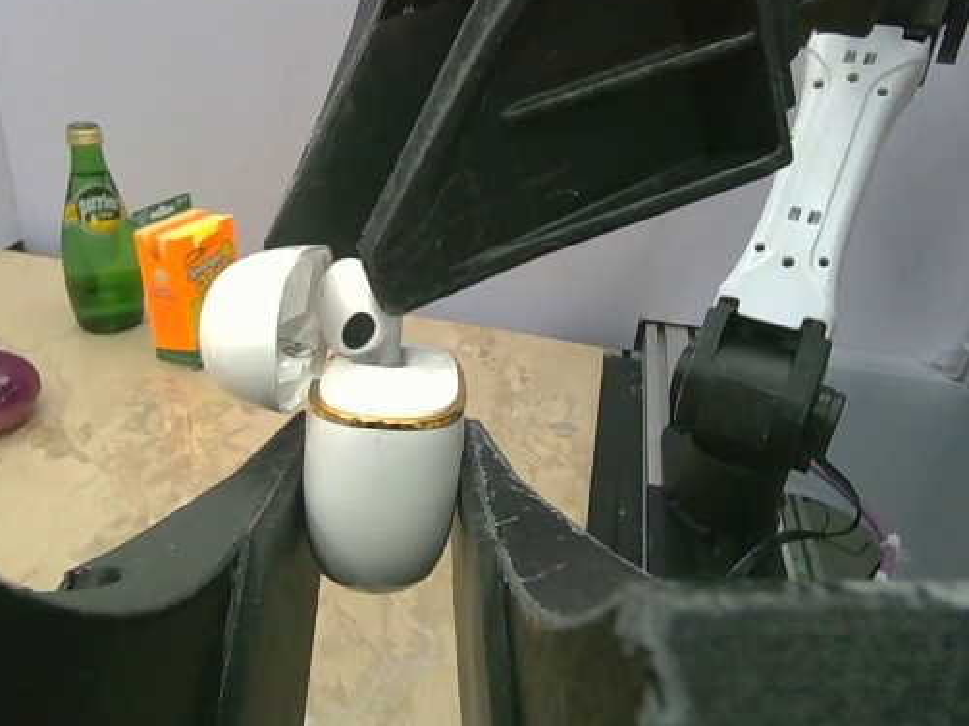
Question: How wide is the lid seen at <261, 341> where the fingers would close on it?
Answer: 1.9 centimeters

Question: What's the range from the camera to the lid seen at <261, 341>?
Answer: 11.5 centimeters

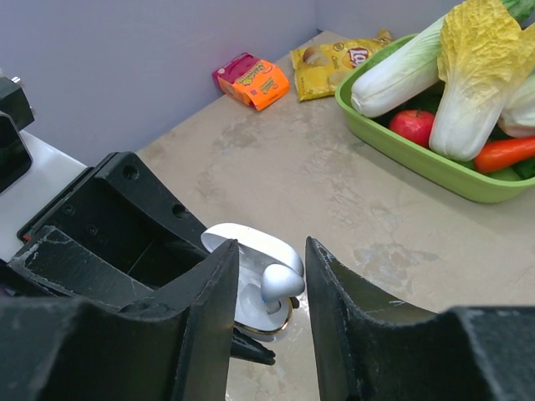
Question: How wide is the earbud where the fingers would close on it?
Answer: 1.7 centimeters

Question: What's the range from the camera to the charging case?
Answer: 14.3 centimeters

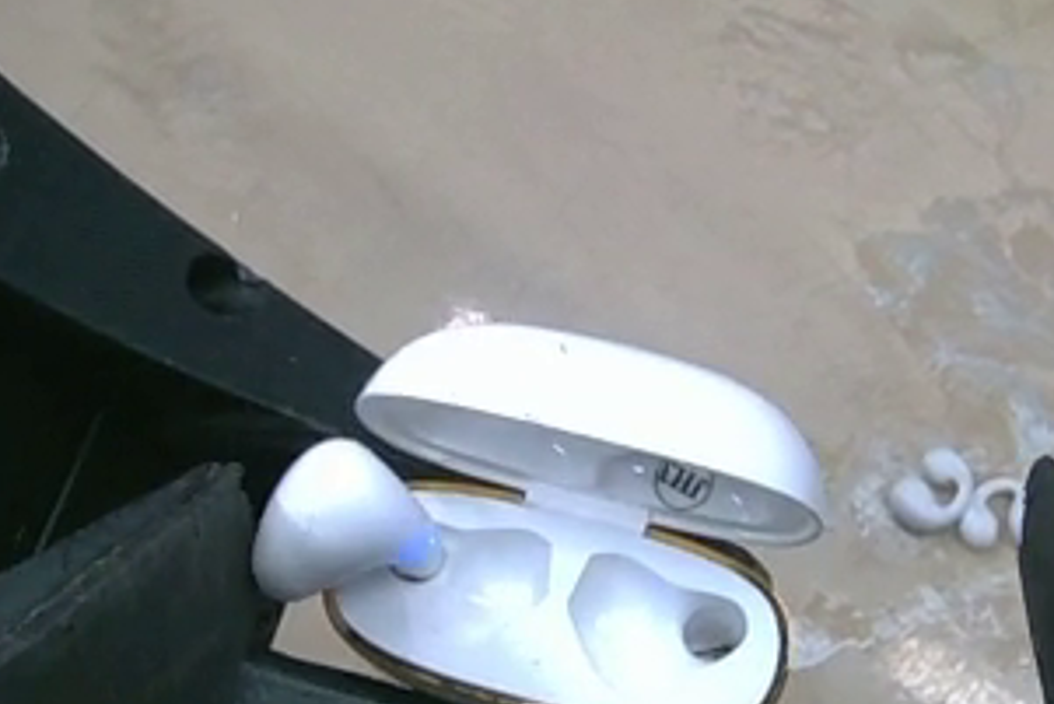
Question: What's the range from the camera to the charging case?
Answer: 15.6 centimeters

